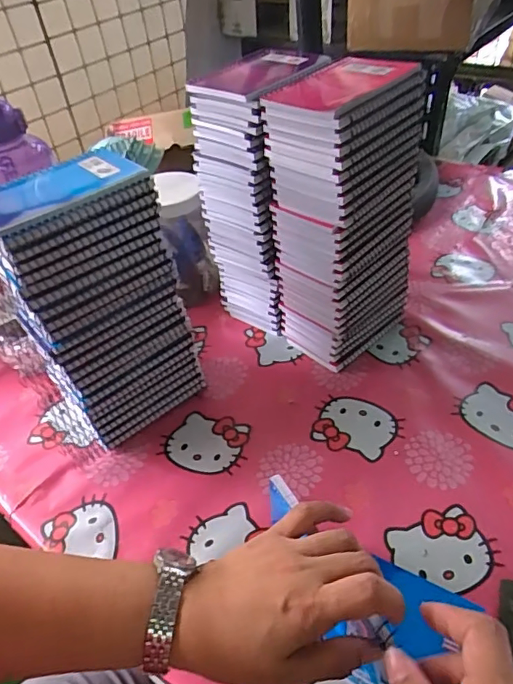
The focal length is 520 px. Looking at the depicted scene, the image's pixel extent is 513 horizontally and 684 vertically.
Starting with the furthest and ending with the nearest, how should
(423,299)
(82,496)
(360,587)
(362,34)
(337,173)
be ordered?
1. (362,34)
2. (423,299)
3. (82,496)
4. (337,173)
5. (360,587)

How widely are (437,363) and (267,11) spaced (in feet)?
2.946

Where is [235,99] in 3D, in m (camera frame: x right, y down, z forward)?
(-0.020, -0.225, 0.476)

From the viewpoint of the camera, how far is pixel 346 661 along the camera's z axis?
293mm

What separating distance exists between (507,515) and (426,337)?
233mm

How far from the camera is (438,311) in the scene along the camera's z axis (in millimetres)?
650

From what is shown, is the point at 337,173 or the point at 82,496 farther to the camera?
the point at 82,496

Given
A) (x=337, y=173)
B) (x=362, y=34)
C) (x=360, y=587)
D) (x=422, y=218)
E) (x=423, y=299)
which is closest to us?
(x=360, y=587)

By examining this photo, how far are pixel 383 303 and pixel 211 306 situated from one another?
0.236 metres

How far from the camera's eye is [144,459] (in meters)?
0.529

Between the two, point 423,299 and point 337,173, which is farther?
point 423,299

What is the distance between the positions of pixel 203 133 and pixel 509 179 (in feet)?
1.928

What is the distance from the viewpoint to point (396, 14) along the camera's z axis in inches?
35.21

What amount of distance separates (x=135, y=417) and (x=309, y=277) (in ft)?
0.776

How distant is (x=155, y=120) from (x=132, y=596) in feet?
2.709

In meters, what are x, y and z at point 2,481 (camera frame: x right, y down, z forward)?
(-0.262, 0.144, 0.531)

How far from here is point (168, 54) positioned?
1.083 m

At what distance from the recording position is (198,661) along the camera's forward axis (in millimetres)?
289

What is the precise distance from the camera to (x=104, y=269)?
44.4cm

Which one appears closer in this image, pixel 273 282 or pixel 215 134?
pixel 215 134

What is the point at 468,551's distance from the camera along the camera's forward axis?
42.9 centimetres

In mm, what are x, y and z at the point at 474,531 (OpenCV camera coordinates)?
(186, 162, 439)

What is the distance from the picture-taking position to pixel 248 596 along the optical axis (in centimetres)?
29.6
